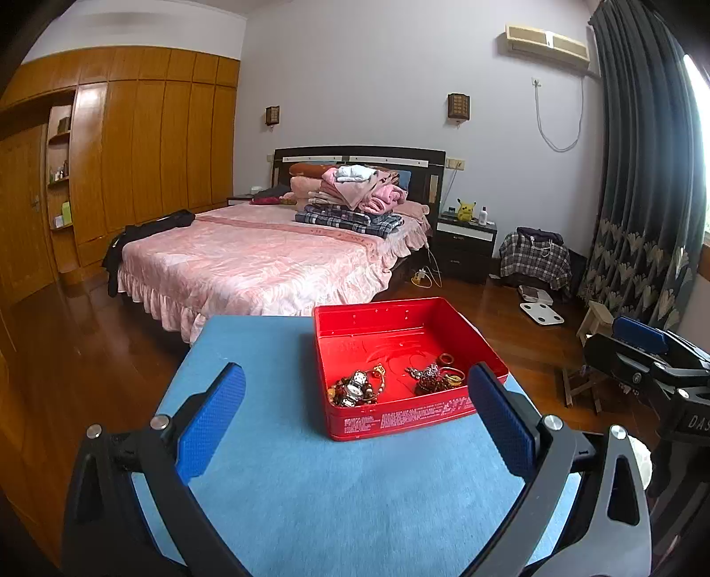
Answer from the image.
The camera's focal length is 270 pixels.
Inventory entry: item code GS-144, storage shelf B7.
> Estimate the camera's range to the red tin @ (410, 350).
0.471 meters.
> How far into the scene is point (489, 299), counting from the camera?
1.860 meters.
> Along the optical axis, what's the offset from the blue-covered counter @ (355, 488) to point (333, 145)?
2.317 meters.
> which one closer to camera, point (297, 122) or point (354, 427)?
Point (354, 427).
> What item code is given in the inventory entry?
The item code is GS-144.
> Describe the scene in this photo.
A bedroom with a wooden floor has a large bed with a pink cover, folded bedding piled near the headboard, and wooden wardrobes along the left wall. In the foreground, two gripper arms with blue pads reach over a blue surface holding an open red container with jewelry inside. A dark patterned curtain hangs by the window on the right.
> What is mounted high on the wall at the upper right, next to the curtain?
An air conditioner
